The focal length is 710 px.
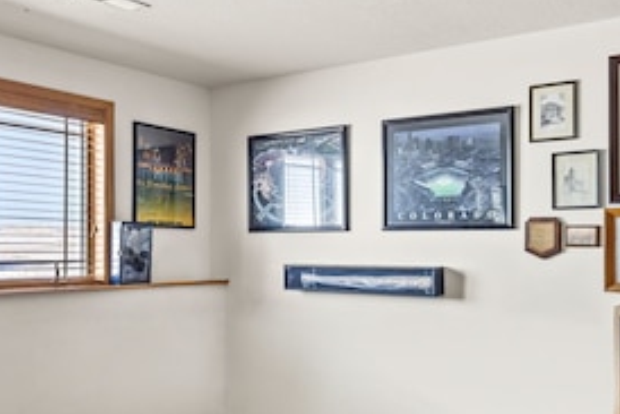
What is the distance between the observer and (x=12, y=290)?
3.87 metres

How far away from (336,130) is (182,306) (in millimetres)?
1550

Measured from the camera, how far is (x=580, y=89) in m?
3.50

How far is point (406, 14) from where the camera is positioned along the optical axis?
11.3ft

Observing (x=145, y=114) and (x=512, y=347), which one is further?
(x=145, y=114)

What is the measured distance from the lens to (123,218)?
15.1 feet

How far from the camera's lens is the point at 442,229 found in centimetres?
399

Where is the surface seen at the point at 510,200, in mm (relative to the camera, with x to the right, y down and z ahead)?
(1076, -34, 3701)

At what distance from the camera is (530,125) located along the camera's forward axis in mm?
3659

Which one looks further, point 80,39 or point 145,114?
point 145,114

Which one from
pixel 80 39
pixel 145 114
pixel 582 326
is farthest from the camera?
pixel 145 114

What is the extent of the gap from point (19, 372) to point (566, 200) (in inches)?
118

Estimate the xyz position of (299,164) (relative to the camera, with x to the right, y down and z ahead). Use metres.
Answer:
(-0.05, -0.27, 4.66)

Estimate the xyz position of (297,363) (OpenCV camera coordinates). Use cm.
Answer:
(-7, 103, 462)

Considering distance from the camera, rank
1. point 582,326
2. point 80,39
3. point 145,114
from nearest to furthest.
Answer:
point 582,326 < point 80,39 < point 145,114

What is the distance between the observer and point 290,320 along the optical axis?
4.68 m

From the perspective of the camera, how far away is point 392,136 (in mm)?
4206

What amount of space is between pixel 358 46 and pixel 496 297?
160 cm

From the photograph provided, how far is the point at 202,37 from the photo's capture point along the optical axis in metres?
3.93

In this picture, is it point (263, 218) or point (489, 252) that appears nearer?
point (489, 252)

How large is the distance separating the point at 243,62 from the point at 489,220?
1.80 metres

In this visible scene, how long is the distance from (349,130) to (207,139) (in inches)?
48.7

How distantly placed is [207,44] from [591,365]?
2.68 m
